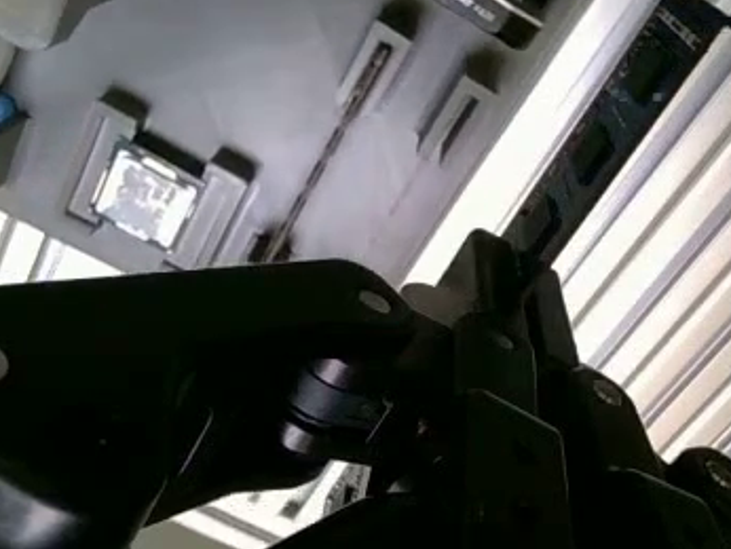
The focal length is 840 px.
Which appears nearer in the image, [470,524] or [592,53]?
[470,524]

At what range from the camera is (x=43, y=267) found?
39.2 centimetres

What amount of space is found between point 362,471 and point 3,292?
5.1 cm

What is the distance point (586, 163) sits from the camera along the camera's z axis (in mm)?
144

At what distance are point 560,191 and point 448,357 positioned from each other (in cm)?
5.1

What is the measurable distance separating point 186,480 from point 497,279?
0.214 ft

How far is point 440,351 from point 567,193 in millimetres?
50

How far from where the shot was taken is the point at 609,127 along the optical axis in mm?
139

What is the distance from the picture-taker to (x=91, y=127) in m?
0.339

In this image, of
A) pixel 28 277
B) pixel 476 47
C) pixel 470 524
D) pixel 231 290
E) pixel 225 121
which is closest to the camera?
pixel 470 524

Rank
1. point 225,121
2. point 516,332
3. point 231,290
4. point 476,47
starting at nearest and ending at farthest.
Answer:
point 231,290
point 516,332
point 476,47
point 225,121

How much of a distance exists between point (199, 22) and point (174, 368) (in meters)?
0.265

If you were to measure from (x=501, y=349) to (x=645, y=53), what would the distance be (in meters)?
0.056

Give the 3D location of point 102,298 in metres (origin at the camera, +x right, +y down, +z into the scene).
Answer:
(-0.027, 0.003, 0.090)

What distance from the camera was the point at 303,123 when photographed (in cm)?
33.8

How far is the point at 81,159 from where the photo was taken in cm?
34.6

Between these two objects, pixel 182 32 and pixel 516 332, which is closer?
pixel 516 332

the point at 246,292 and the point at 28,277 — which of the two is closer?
the point at 246,292

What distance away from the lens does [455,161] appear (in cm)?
33.8

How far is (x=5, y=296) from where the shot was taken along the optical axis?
3.33 inches

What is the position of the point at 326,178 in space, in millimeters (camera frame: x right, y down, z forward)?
(-15, -39, 348)

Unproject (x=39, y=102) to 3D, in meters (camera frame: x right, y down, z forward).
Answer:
(-0.127, -0.067, 0.348)

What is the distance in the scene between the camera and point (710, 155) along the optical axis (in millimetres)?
327
